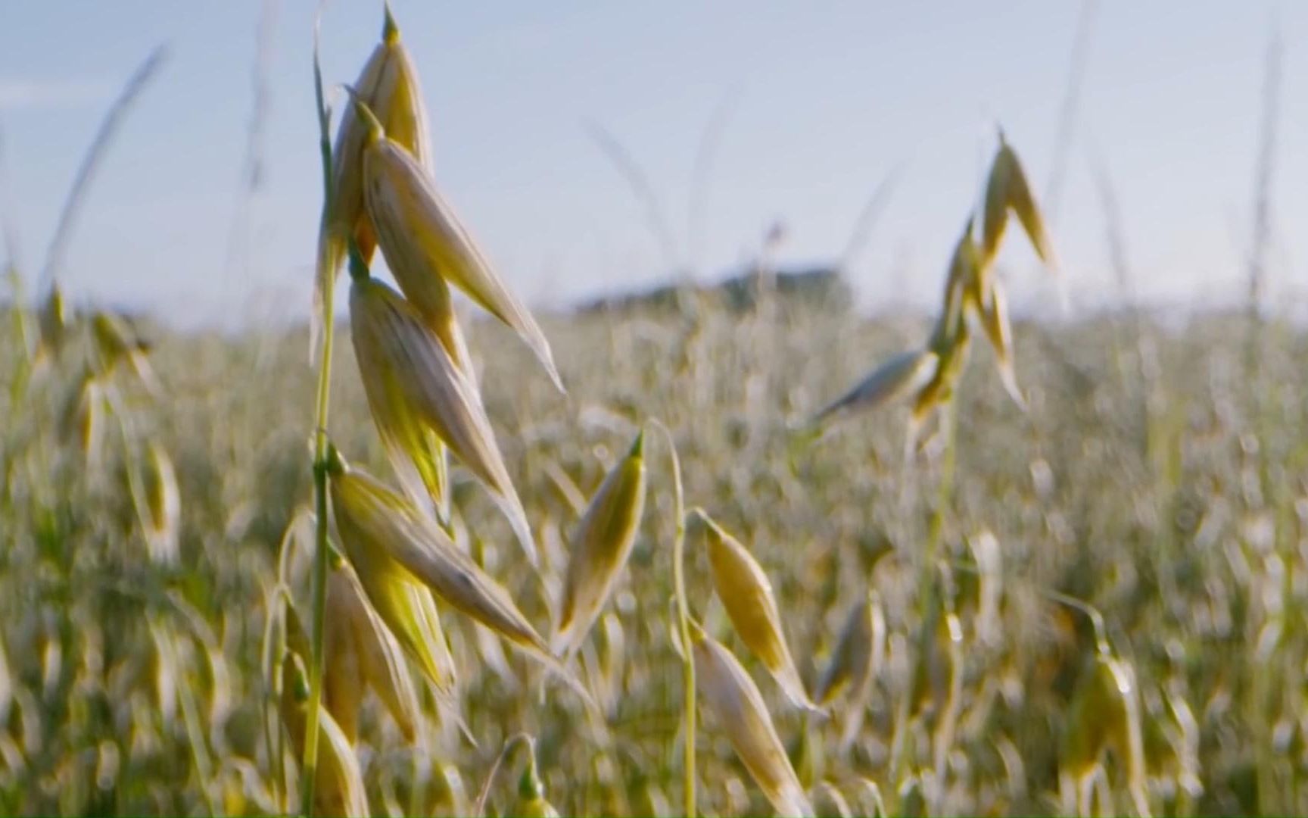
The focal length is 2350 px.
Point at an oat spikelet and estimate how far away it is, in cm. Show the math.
Location: (436, 246)
Edges: (357, 107), (562, 390)
Size in the image = √((562 − 357)² + (390 − 107)²) = 349 px
Actual size ≈ 2.6 cm
Distance from the camera = focal length × actual size / size in the image = 2350 × 2.6 / 349 = 17.5 cm
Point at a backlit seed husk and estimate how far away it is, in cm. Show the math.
Location: (425, 402)
Edges: (352, 287), (533, 562)
Size in the image = √((533 − 352)² + (562 − 287)²) = 329 px
Actual size ≈ 2.4 cm
Distance from the camera = focal length × actual size / size in the image = 2350 × 2.4 / 329 = 17.1 cm
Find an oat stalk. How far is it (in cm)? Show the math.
Location: (319, 476)
Edges: (306, 810), (319, 5)
Size in the image = √((319 − 306)² + (810 − 5)²) = 805 px
Actual size ≈ 5.6 cm
Distance from the camera = focal length × actual size / size in the image = 2350 × 5.6 / 805 = 16.3 cm
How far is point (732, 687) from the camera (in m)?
0.215
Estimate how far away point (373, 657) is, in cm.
19.1
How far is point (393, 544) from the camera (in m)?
0.173
